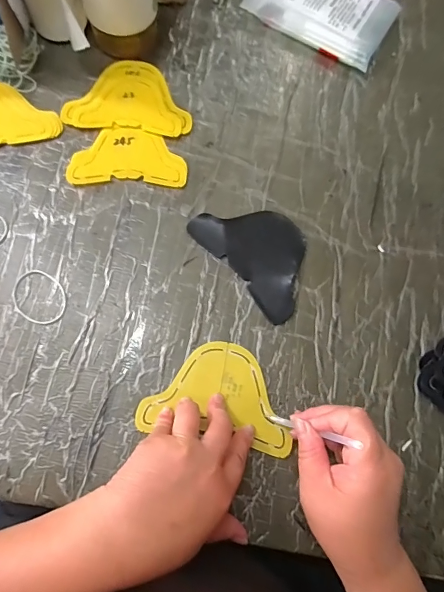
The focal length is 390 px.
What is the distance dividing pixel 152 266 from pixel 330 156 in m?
0.24

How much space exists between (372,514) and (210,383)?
0.17 meters

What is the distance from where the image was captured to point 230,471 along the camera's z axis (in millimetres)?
304

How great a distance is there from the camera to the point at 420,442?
0.37m

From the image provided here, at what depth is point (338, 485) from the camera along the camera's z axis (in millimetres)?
277

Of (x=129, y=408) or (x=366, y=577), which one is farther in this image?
(x=129, y=408)

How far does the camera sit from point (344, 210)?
43.7 cm

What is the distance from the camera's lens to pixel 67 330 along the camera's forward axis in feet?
1.23

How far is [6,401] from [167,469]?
0.589ft

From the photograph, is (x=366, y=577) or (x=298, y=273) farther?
(x=298, y=273)

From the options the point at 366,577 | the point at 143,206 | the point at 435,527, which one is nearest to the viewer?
the point at 366,577

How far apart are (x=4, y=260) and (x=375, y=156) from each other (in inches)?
16.57

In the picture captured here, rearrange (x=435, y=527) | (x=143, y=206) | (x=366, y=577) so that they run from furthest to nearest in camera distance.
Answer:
(x=143, y=206), (x=435, y=527), (x=366, y=577)

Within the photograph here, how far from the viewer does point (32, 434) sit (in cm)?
34.2

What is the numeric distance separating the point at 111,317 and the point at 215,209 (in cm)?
16.1

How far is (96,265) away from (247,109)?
0.841 ft

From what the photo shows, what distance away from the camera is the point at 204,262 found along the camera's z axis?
0.41 meters

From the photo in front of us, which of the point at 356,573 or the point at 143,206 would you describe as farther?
the point at 143,206

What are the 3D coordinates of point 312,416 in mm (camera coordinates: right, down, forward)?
(70, 95, 306)

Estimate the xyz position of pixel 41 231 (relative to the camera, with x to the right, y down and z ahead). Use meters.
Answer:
(-0.189, -0.067, 0.404)

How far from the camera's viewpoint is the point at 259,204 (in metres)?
0.43

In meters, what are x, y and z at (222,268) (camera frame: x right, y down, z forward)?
(0.000, -0.028, 0.408)

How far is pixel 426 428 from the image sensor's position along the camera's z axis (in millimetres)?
372
